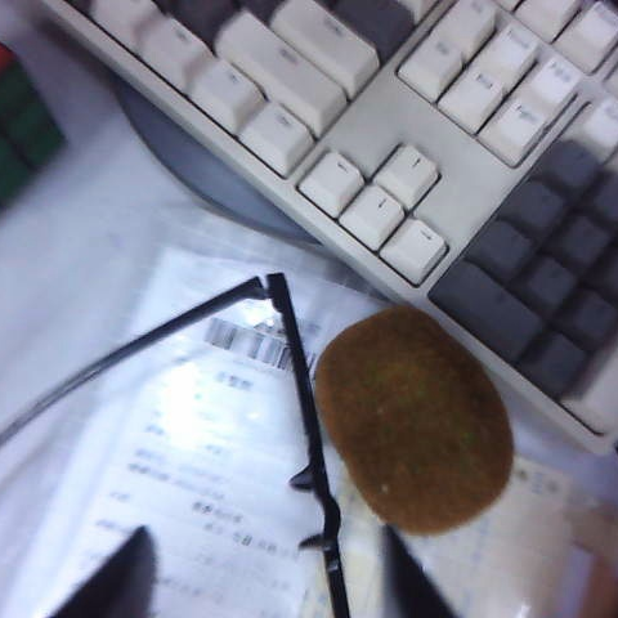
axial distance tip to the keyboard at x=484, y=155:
15.1 centimeters
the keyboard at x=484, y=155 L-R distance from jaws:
right 6.5 centimeters
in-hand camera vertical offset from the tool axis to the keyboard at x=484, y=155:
up 1.7 centimeters
